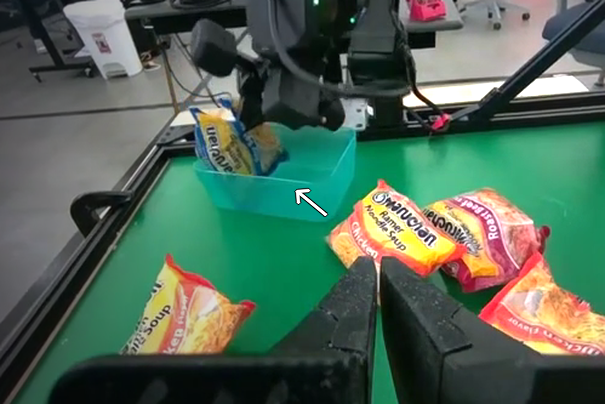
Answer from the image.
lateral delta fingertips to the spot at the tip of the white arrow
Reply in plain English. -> 2.4 inches to the left to line up with the spot at the tip of the white arrow.
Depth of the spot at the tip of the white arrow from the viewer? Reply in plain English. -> Depth: 17.8 inches.
